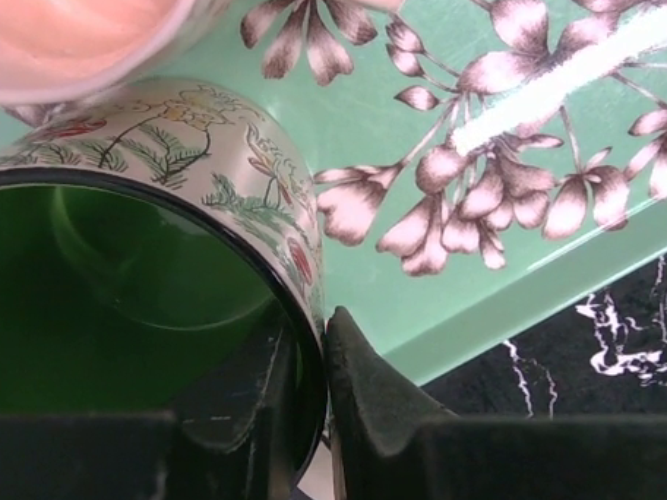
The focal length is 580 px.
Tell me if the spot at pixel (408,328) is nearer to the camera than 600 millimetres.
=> Yes.
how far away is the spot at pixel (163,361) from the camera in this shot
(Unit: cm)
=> 17.8 centimetres.
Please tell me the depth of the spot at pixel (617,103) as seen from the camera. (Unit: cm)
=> 20.9 centimetres.
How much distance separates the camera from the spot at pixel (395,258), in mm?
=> 230 millimetres.
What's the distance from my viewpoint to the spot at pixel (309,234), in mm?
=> 145 millimetres.
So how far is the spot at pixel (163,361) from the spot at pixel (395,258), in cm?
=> 9.9 centimetres.
